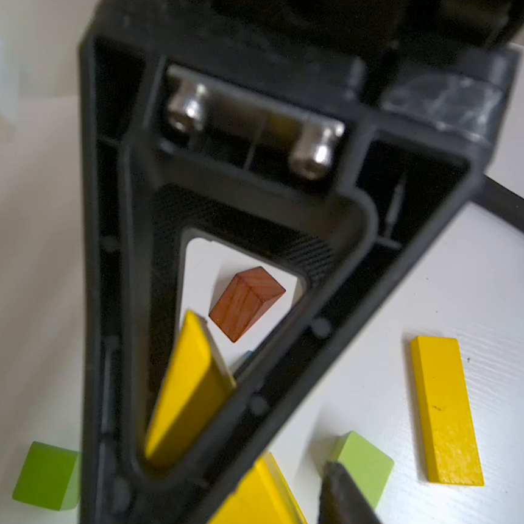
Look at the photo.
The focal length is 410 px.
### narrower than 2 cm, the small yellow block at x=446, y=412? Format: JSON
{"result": false}

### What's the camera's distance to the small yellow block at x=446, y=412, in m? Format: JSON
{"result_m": 0.274}

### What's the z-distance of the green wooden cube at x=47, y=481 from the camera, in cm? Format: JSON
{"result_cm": 24.1}

